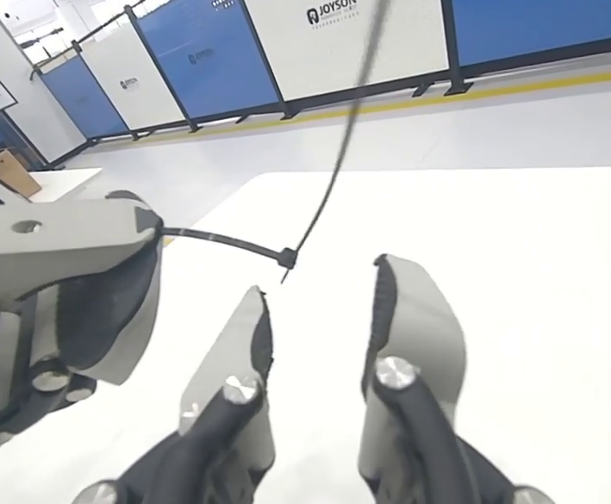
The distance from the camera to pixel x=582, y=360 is twenty-three centimetres.
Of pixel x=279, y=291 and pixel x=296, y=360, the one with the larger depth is pixel x=279, y=291.
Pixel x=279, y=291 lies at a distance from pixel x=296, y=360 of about ten centimetres.
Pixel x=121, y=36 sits three hundred sixty-nine centimetres from the camera.
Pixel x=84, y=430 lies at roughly thirty-four centimetres from the camera.
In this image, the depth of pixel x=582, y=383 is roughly twenty-two centimetres.
